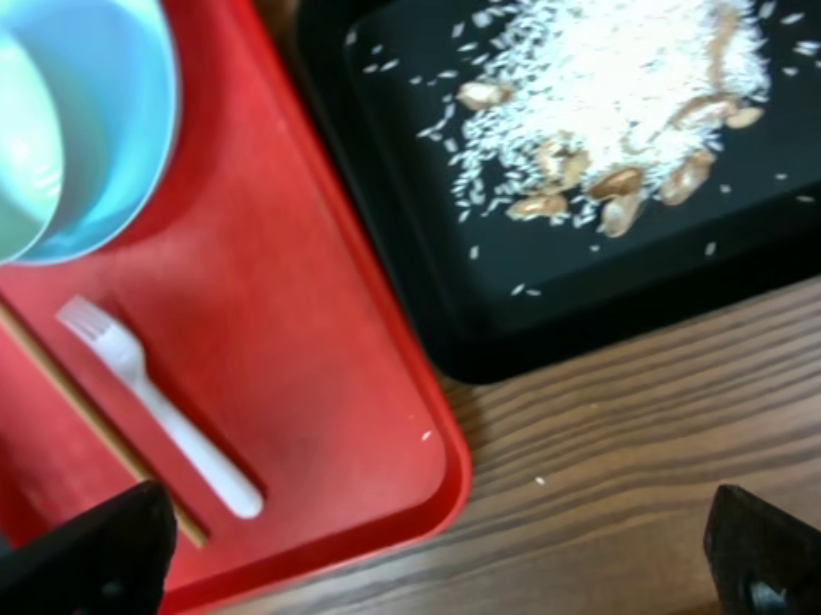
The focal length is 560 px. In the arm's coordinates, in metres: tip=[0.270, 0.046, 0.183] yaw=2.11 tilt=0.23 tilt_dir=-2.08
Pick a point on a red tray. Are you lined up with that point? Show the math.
Red tray: pixel (236, 279)
Where the gripper would land: (485, 288)
Offset right in the image ~ -0.133 m
Offset up in the image ~ 0.002 m
Image right, in the arm's axes = (cos(yaw), sin(yaw)) = (cos(2.11), sin(2.11)) = (-0.513, 0.858)
Image up, in the arm's axes = (-sin(yaw), cos(yaw)) = (-0.858, -0.513)
Move = offset right * image right + offset up * image up = -0.133 * (-0.513, 0.858) + 0.002 * (-0.858, -0.513) = (0.067, -0.115) m
New position = tip + move = (0.270, 0.046) + (0.067, -0.115) = (0.337, -0.069) m
Distance to move = sqrt(0.067**2 + (-0.115)**2) = 0.133 m
Lined up (within 0.02 m)? 0.133 >= 0.02, so no
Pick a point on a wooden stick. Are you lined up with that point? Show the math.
Wooden stick: pixel (5, 318)
Where the gripper would land: (485, 288)
Offset right in the image ~ -0.278 m
Offset up in the image ~ -0.025 m
Image right, in the arm's axes = (cos(yaw), sin(yaw)) = (cos(2.11), sin(2.11)) = (-0.513, 0.858)
Image up, in the arm's axes = (-sin(yaw), cos(yaw)) = (-0.858, -0.513)
Move = offset right * image right + offset up * image up = -0.278 * (-0.513, 0.858) + (-0.025) * (-0.858, -0.513) = (0.164, -0.226) m
New position = tip + move = (0.270, 0.046) + (0.164, -0.226) = (0.434, -0.180) m
Distance to move = sqrt(0.164**2 + (-0.226)**2) = 0.279 m
Lined up (within 0.02 m)? 0.279 >= 0.02, so no
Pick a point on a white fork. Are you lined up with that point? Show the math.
White fork: pixel (108, 339)
Where the gripper would land: (485, 288)
Offset right in the image ~ -0.211 m
Offset up in the image ~ -0.033 m
Image right, in the arm's axes = (cos(yaw), sin(yaw)) = (cos(2.11), sin(2.11)) = (-0.513, 0.858)
Image up, in the arm's axes = (-sin(yaw), cos(yaw)) = (-0.858, -0.513)
Move = offset right * image right + offset up * image up = -0.211 * (-0.513, 0.858) + (-0.033) * (-0.858, -0.513) = (0.137, -0.164) m
New position = tip + move = (0.270, 0.046) + (0.137, -0.164) = (0.407, -0.118) m
Distance to move = sqrt(0.137**2 + (-0.164)**2) = 0.214 m
Lined up (within 0.02 m)? 0.214 >= 0.02, so no
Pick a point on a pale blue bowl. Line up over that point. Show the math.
Pale blue bowl: pixel (96, 41)
Where the gripper would land: (485, 288)
Offset right in the image ~ -0.192 m
Offset up in the image ~ 0.121 m
Image right, in the arm's axes = (cos(yaw), sin(yaw)) = (cos(2.11), sin(2.11)) = (-0.513, 0.858)
Image up, in the arm's axes = (-sin(yaw), cos(yaw)) = (-0.858, -0.513)
Move = offset right * image right + offset up * image up = -0.192 * (-0.513, 0.858) + 0.121 * (-0.858, -0.513) = (-0.005, -0.227) m
New position = tip + move = (0.270, 0.046) + (-0.005, -0.227) = (0.265, -0.181) m
Distance to move = sqrt((-0.005)**2 + (-0.227)**2) = 0.227 m
Lined up already (within 0.02 m)? 0.227 >= 0.02, so no
